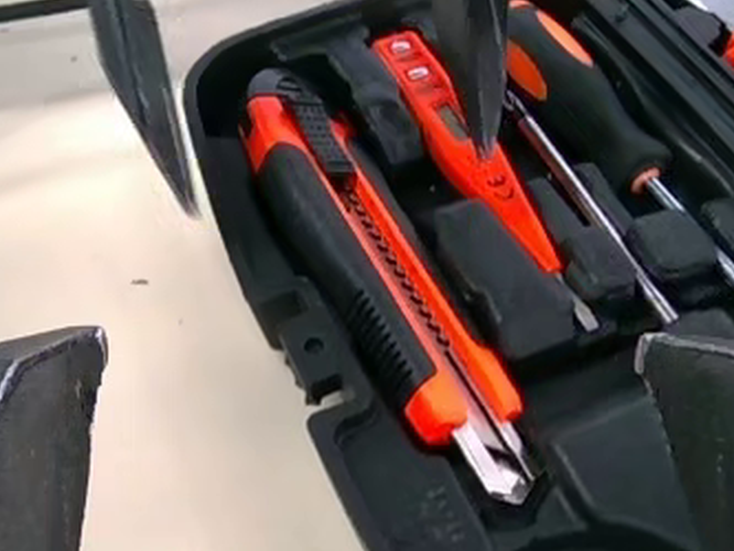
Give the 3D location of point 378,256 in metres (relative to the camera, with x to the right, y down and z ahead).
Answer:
(0.003, -0.005, 0.230)

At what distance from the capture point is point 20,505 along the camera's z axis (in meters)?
0.071

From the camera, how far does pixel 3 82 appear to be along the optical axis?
1.035ft

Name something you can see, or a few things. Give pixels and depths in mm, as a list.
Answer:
- orange-and-black utility knife (382,303): 219 mm

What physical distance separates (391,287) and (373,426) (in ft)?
0.124

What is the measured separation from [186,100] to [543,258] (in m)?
0.115

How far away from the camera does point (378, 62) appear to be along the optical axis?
0.928 feet

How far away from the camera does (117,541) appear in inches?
8.20

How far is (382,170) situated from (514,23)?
67 mm

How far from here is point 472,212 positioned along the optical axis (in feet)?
0.796

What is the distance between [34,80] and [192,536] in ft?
0.616

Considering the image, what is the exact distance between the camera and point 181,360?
0.794ft

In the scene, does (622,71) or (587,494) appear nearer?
(587,494)

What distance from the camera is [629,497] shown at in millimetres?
194

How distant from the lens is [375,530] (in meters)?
0.184

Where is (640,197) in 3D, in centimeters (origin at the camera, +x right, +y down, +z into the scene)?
(7.6, -2.2, 25.3)

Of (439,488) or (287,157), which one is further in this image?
(287,157)

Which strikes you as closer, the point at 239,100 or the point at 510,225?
the point at 510,225
